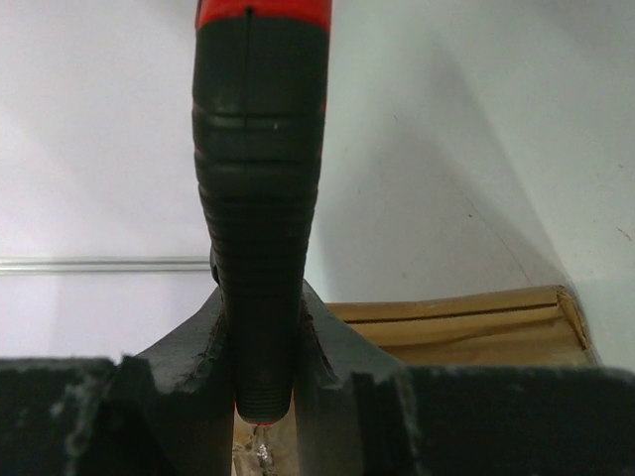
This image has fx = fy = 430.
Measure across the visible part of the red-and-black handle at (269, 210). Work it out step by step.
True span ≈ 2.0 cm
Opposite edges: (203, 207), (313, 212)
Span in pixels = √((313 - 203)² + (212 - 207)²) = 110 px
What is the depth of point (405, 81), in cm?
43.7
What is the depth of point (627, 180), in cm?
23.4
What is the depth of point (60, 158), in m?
0.732
